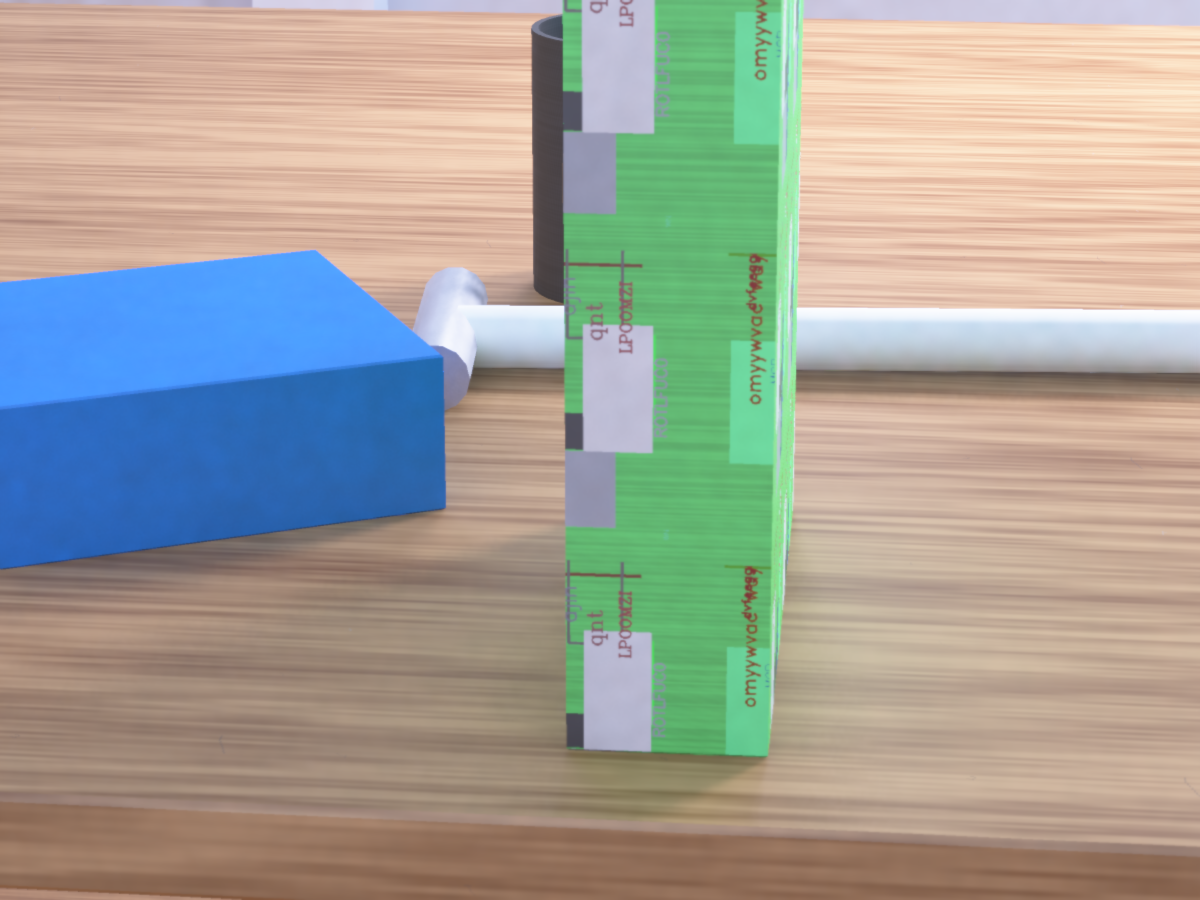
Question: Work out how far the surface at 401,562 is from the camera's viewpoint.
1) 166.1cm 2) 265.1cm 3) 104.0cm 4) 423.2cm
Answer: 3

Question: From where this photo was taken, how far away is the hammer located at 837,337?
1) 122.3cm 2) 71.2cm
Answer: 1

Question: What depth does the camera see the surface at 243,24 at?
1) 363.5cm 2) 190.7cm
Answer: 2

